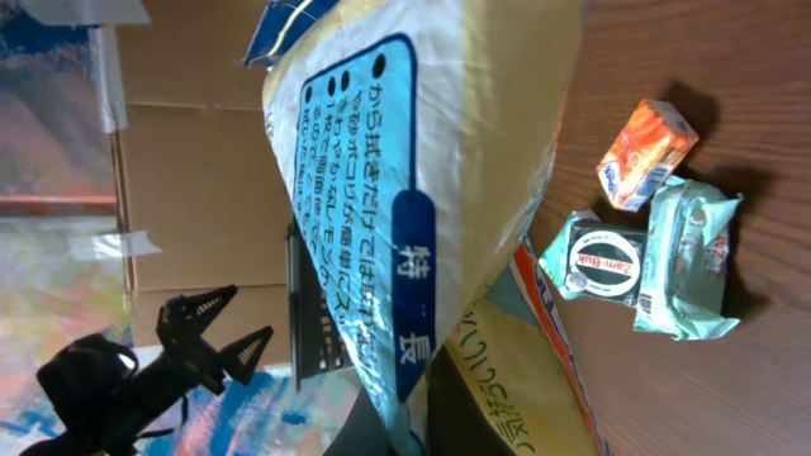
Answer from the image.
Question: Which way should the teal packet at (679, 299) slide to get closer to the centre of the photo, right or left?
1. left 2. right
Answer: 1

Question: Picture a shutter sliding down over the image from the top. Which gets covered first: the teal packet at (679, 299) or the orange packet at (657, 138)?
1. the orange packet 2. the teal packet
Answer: 1

